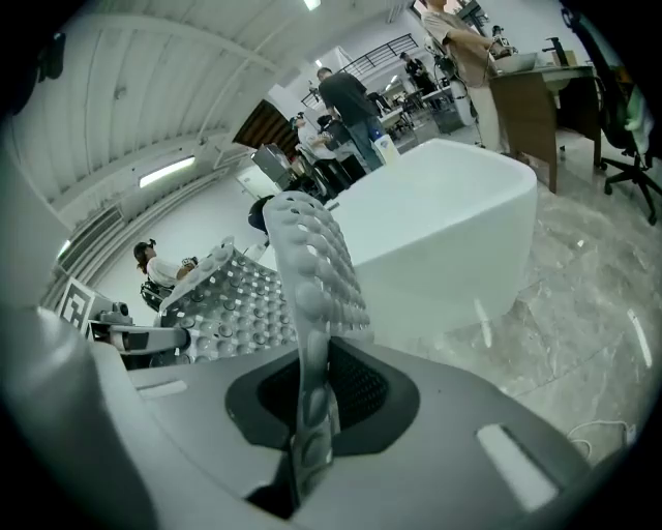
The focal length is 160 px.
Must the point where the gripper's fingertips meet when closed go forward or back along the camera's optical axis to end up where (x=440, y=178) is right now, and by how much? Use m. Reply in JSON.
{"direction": "forward", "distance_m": 0.303}

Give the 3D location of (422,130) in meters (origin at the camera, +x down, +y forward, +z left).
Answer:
(-2.661, 2.361, -1.870)

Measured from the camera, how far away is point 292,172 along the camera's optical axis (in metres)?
3.064

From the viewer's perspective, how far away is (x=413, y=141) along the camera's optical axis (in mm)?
2144

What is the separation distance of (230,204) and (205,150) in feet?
5.096

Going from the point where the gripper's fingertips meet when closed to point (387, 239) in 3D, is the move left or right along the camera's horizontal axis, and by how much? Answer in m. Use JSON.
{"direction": "right", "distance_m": 0.153}

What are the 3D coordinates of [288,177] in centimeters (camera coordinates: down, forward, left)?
(-180.9, 307.6, 91.4)

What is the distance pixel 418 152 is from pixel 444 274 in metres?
0.662

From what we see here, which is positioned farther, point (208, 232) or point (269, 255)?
point (208, 232)

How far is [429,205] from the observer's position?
0.362 m

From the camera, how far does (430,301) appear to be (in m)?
0.459

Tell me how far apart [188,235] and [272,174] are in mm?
2301

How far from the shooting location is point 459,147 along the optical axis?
1.409 feet

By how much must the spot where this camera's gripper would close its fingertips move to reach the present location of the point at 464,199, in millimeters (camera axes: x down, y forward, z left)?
(-202, 184, -327)

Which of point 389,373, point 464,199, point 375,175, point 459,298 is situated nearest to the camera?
point 389,373

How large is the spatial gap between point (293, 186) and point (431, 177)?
283.0 cm

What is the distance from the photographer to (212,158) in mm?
2841

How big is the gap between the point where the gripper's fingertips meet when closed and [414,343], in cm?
74.2

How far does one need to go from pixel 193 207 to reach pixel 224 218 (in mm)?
812

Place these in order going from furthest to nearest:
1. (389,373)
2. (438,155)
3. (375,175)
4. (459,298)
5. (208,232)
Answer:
(208,232) > (375,175) > (438,155) > (459,298) > (389,373)

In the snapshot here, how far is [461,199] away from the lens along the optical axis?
0.298 metres

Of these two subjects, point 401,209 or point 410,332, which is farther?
point 410,332

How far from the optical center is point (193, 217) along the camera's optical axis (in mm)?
2805

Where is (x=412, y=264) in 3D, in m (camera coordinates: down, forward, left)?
(0.007, 0.371, -0.207)

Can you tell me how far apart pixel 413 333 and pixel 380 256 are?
48.2 centimetres

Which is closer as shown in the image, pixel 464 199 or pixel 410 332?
pixel 464 199

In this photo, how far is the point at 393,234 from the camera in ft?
1.262
